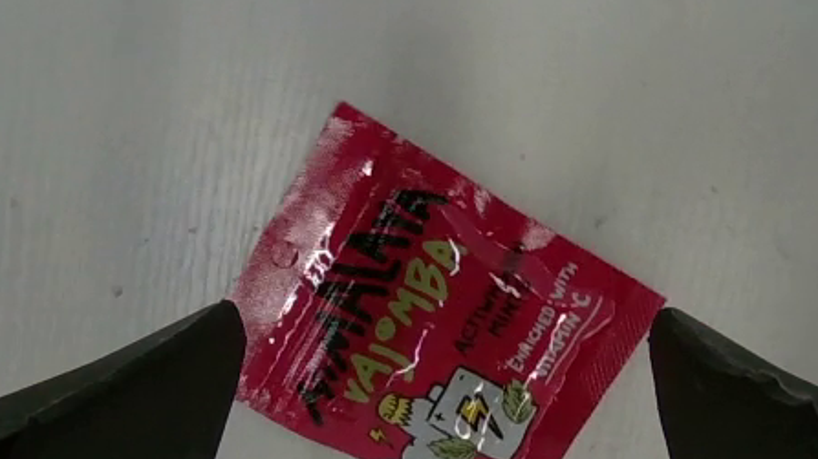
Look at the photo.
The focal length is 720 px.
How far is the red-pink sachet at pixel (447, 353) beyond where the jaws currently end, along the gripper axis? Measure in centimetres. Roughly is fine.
2
